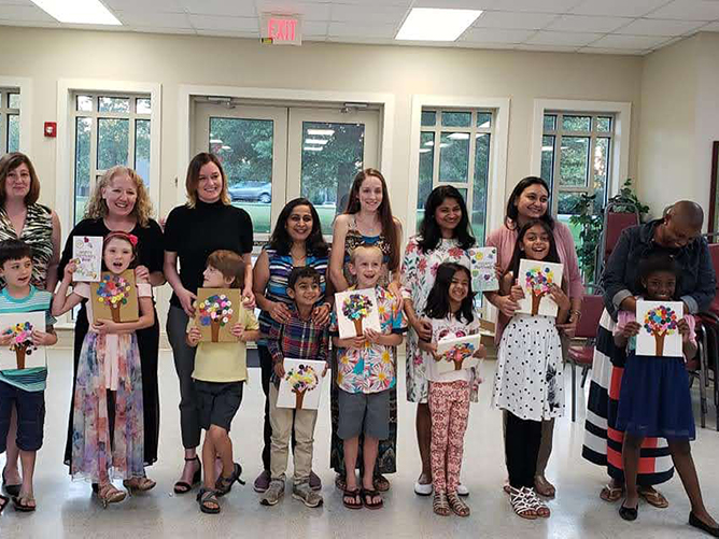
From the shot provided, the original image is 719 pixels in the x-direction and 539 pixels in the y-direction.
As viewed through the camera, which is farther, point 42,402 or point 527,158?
point 527,158

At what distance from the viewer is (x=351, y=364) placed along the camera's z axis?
3.06 meters

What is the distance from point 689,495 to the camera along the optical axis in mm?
3086

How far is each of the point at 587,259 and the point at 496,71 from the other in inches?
75.7

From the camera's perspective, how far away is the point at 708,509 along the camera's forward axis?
3332mm

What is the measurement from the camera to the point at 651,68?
658 centimetres

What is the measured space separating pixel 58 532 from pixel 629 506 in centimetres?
238

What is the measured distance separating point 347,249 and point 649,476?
1.71m

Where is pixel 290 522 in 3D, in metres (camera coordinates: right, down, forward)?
(-0.29, 1.05, 2.99)

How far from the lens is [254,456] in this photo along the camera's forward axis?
3786 mm

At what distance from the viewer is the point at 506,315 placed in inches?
125

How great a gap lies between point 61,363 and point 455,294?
4188mm

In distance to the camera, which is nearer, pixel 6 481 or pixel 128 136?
pixel 6 481

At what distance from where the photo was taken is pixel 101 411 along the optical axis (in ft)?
9.73

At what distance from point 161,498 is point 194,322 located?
840 mm

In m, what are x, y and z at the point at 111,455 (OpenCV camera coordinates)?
(-1.05, 0.79, 3.03)

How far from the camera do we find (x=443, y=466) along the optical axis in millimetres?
3131

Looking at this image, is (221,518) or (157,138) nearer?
(221,518)

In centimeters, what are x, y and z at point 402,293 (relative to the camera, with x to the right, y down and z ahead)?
(19, 10, 316)

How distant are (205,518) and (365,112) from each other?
4.58 m

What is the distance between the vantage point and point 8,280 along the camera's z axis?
112 inches
